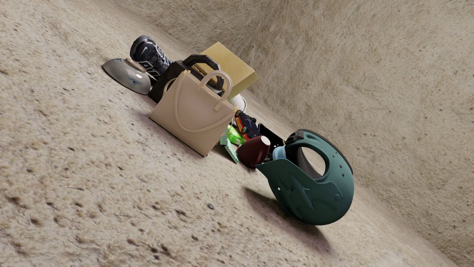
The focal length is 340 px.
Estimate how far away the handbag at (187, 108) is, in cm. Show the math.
Endpoints: (223, 71), (176, 137)
True span ≈ 20.4 cm
Span in pixels = √((223 - 176)² + (137 - 71)²) = 81 px
Distance = focal length · true span / span in pixels = 340 · 20.4 / 81 = 85.6 cm
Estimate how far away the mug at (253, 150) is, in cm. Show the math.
Endpoints: (240, 162), (269, 139)
True span ≈ 11.0 cm
Span in pixels = √((269 - 240)² + (162 - 139)²) = 37 px
Distance = focal length · true span / span in pixels = 340 · 11.0 / 37 = 101.1 cm
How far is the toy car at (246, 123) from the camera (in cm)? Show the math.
Endpoints: (238, 109), (249, 139)
True span ≈ 11.5 cm
Span in pixels = √((249 - 238)² + (139 - 109)²) = 32 px
Distance = focal length · true span / span in pixels = 340 · 11.5 / 32 = 122.2 cm
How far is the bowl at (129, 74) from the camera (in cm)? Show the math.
Endpoints: (103, 63), (150, 89)
True span ≈ 15.5 cm
Span in pixels = √((150 - 103)² + (89 - 63)²) = 54 px
Distance = focal length · true span / span in pixels = 340 · 15.5 / 54 = 97.6 cm
